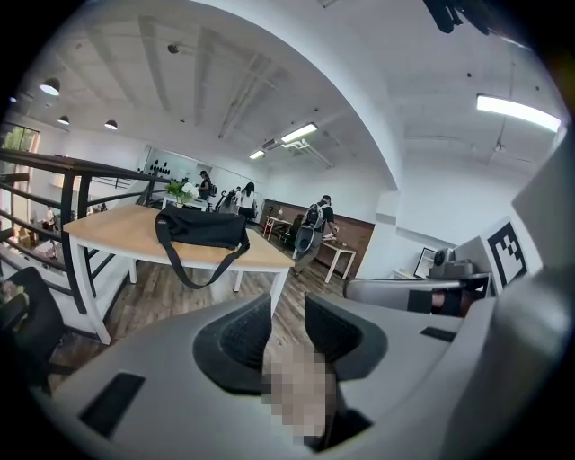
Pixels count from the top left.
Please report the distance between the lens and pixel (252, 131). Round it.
Approximately 13 ft
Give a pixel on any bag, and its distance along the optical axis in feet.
(202, 229), 2 ft
